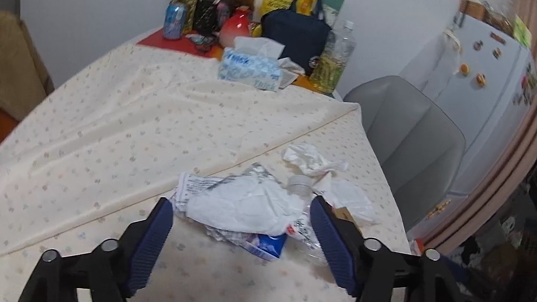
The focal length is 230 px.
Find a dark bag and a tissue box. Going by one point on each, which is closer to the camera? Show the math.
Dark bag: pixel (303, 34), depth ≈ 62.7 cm
Tissue box: pixel (257, 71), depth ≈ 48.0 cm
Comparison: 48.0 < 62.7
Closer: tissue box
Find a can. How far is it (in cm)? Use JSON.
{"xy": [175, 17], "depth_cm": 60.0}
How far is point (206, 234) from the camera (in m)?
0.23
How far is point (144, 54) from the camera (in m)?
0.51
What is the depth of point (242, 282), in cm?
19.5
